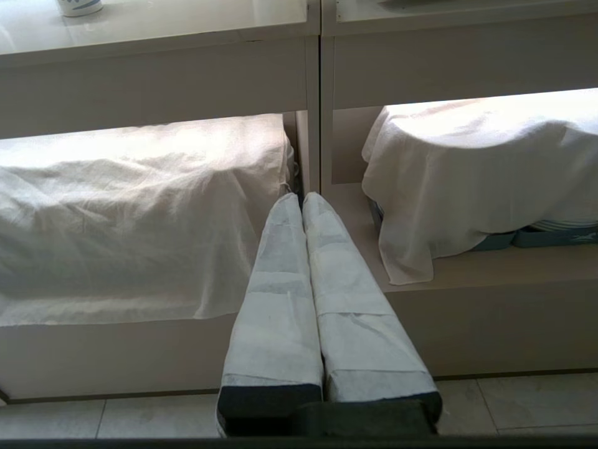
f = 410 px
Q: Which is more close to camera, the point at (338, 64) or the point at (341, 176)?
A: point at (338, 64)
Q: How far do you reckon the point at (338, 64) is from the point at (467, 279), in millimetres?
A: 528
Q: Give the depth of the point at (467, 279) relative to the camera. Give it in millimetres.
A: 816
